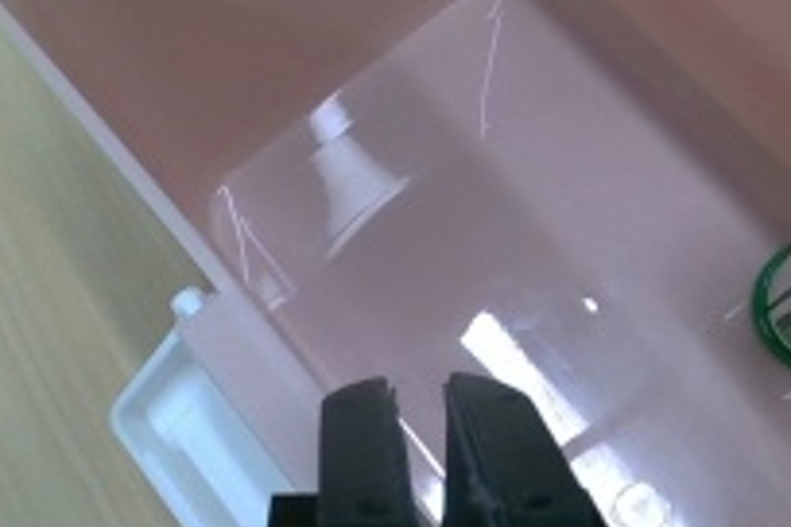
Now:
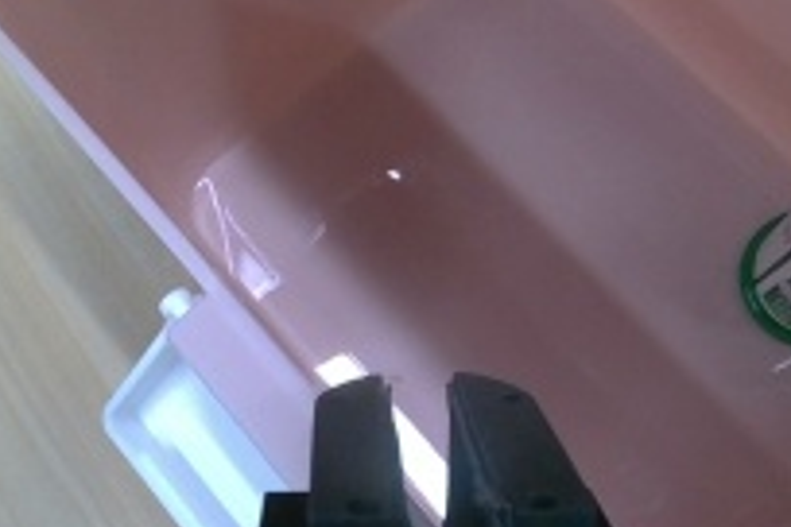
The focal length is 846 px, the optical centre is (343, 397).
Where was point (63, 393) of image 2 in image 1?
[78, 375]
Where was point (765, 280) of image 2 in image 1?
[778, 307]
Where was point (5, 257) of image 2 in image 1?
[30, 239]
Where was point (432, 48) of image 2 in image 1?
[462, 58]
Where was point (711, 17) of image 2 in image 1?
[741, 41]
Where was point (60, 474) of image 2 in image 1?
[69, 455]
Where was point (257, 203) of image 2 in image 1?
[280, 200]
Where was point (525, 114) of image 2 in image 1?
[550, 127]
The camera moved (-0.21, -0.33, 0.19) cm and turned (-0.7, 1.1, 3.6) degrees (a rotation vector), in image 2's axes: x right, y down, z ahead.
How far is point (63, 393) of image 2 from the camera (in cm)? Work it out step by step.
Match in image 1: (78, 375)
Lens distortion: small
Without the rotation = (78, 375) rotated by (0.7, -1.1, -3.6) degrees = (59, 382)
Parallax in y = 382 − 393 = -11 px
Pixels from centre = 382 − 397 = -15 px
Depth = (focal length × move down − pixels from centre × move ahead) / parallax = (846 × (-0.33) − (-15) × 0.19) / (-11) = (-279.18 − (-2.85)) / (-11) = -276.33 / (-11) = 25.1 cm
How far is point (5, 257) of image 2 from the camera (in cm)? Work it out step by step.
Match in image 1: (30, 239)
Lens distortion: small
Without the rotation = (30, 239) rotated by (0.7, -1.1, -3.6) degrees = (1, 248)
Parallax in y = 248 − 257 = -9 px, too small to triangulate
Estimated depth ≈ 26.6 cm
